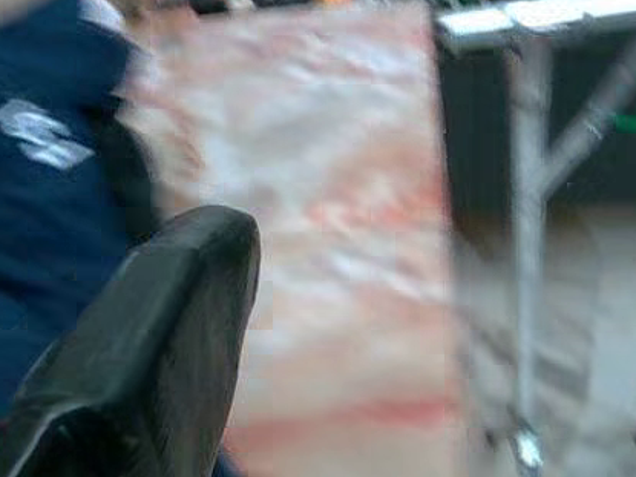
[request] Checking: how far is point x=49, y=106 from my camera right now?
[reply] About 31.7 cm.
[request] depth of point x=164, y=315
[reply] Roughly 6.7 cm from the viewpoint.
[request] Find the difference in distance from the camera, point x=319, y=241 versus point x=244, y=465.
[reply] Approximately 13.6 cm.
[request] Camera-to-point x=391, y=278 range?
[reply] Point x=391, y=278 sits about 30.3 cm away.
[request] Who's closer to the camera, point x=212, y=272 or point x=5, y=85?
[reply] It's point x=212, y=272.
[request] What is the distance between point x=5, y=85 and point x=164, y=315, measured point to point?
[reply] About 29.3 cm, straight-line.
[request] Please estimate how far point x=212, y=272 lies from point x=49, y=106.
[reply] It comes to 27.5 cm.
